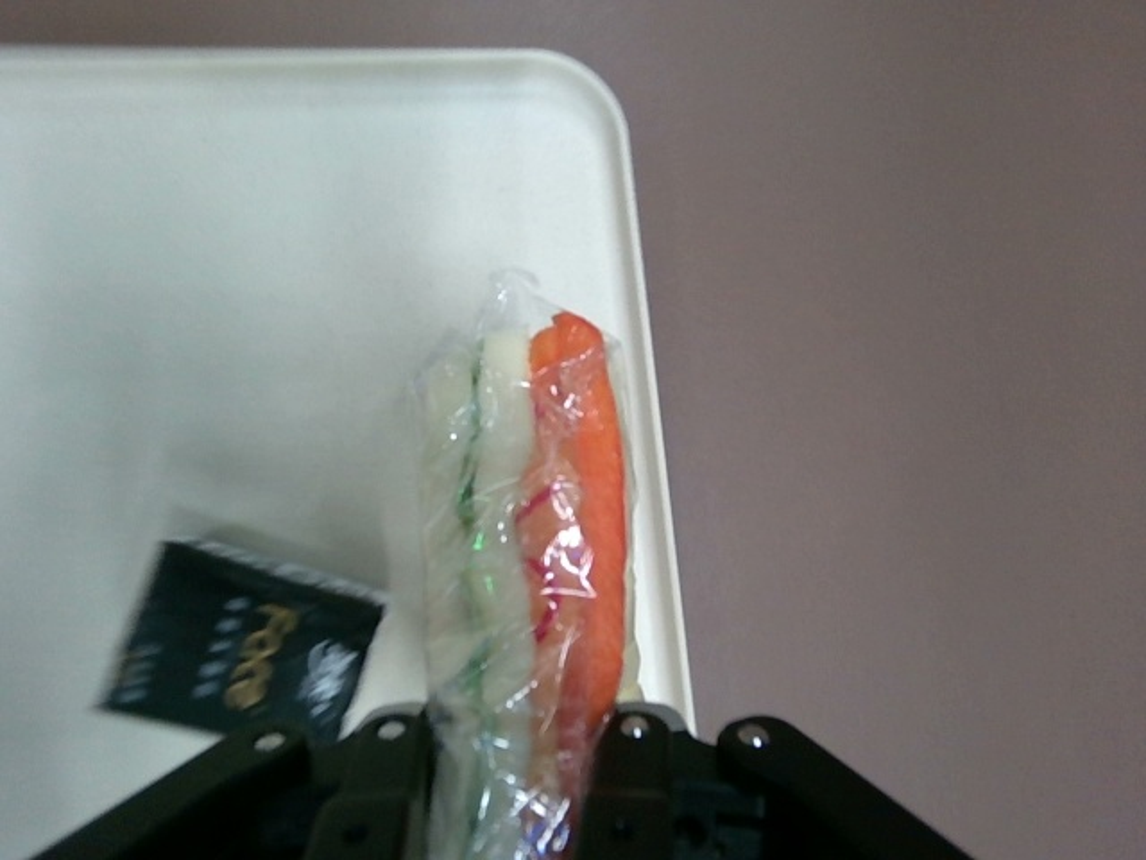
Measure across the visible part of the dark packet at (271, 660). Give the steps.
Physical size ~ 7.2 cm
Edges: (132, 620), (357, 686)
Size in pixels = sqrt((357 - 132)**2 + (686 - 620)**2) = 234 px
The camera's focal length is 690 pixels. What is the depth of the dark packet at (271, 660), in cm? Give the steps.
Depth = focal length * physical size / size in pixels = 690 * 7.2 / 234 = 21.2 cm
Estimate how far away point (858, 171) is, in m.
0.30
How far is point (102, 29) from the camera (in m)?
0.24
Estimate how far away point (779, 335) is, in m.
0.29
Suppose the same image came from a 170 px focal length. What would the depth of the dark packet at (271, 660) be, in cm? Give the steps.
Depth = focal length * physical size / size in pixels = 170 * 7.2 / 234 = 5.2 cm
